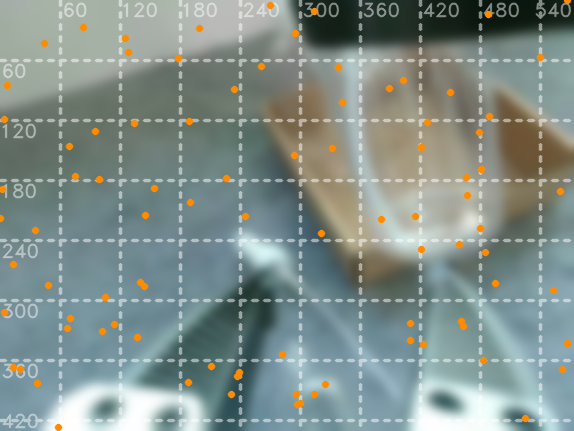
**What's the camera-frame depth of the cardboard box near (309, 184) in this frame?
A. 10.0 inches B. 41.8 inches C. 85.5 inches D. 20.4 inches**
A

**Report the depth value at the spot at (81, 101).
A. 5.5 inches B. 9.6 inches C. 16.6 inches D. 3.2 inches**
C

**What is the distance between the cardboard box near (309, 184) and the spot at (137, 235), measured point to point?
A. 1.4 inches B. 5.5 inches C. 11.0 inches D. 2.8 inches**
B

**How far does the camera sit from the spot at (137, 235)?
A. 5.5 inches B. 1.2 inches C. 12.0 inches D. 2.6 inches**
C

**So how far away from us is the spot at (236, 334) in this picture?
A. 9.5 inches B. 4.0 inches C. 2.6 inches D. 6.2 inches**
B

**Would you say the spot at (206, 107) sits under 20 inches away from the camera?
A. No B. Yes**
B

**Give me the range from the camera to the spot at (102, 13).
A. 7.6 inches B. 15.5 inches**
B

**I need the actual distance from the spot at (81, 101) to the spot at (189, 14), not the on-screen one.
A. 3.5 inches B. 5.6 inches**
B

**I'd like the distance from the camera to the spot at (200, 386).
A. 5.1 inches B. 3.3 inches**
B

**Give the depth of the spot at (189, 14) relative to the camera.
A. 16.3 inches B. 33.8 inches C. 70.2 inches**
A

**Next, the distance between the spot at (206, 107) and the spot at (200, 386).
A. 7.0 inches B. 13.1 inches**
B

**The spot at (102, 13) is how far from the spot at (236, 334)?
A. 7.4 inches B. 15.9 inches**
B

